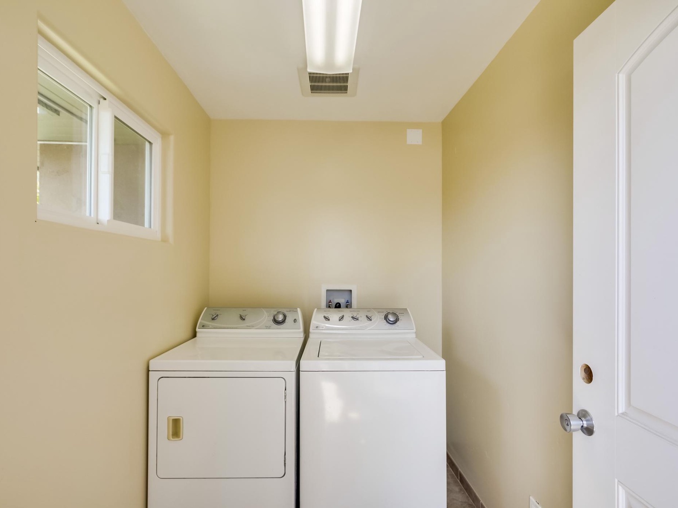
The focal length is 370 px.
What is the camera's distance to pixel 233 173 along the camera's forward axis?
2775 millimetres

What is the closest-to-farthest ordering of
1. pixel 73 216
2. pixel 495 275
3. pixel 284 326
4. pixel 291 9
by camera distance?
pixel 73 216 → pixel 291 9 → pixel 495 275 → pixel 284 326

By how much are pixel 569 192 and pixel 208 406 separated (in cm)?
171

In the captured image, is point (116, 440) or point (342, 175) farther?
point (342, 175)

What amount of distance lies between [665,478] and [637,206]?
1.75 ft

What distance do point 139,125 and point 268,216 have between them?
43.9 inches

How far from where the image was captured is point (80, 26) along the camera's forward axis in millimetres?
1252

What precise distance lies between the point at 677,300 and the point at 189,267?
2260 millimetres

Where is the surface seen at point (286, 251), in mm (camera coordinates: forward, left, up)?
(2776, 390, 16)

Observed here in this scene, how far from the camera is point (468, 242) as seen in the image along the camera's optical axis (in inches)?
89.0

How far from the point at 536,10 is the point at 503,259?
3.50ft

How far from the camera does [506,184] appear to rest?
175 centimetres

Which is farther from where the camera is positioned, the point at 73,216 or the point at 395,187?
the point at 395,187

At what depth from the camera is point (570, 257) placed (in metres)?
1.27

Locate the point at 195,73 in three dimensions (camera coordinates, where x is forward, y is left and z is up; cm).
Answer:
(210, 81, 102)

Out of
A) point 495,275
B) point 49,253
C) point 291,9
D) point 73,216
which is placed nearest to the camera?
point 49,253

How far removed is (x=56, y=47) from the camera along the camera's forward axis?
3.98 feet

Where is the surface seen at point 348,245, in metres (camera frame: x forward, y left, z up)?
(2.79, -0.07, 0.06)

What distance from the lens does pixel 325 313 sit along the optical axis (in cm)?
243

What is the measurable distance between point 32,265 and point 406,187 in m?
2.28

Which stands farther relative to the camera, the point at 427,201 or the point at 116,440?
the point at 427,201

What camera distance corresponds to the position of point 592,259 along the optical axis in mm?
902

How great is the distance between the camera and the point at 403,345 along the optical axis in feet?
6.61
